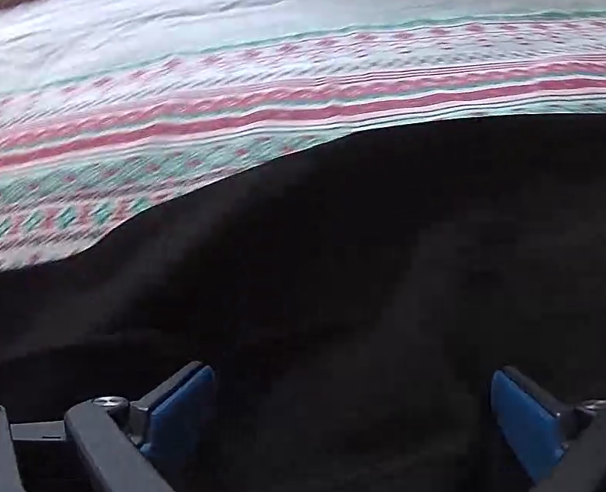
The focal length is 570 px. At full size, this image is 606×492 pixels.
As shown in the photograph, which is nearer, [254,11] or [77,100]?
[77,100]

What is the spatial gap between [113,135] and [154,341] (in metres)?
0.169

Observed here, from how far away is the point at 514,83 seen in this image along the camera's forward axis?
0.301 m

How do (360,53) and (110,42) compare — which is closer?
(360,53)

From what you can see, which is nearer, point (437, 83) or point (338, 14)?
point (437, 83)

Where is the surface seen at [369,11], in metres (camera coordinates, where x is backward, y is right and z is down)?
(-0.441, 0.053, -0.194)

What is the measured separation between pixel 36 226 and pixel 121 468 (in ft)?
0.625

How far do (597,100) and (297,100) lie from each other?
168 mm

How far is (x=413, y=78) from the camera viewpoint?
0.318 meters

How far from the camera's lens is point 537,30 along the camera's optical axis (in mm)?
377

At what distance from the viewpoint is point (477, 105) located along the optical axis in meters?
0.278

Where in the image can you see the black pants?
(447, 272)

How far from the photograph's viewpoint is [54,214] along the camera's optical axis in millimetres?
246

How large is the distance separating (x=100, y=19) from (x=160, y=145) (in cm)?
35.5

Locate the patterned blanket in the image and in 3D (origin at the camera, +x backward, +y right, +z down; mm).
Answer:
[292, 103], at (-304, -6, -77)

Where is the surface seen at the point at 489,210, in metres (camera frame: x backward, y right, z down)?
(-0.197, 0.067, -0.013)

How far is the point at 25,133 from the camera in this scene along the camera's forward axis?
1.058 ft

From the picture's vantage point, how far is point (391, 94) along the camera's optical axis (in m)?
0.303

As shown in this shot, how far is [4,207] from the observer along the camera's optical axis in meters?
0.255
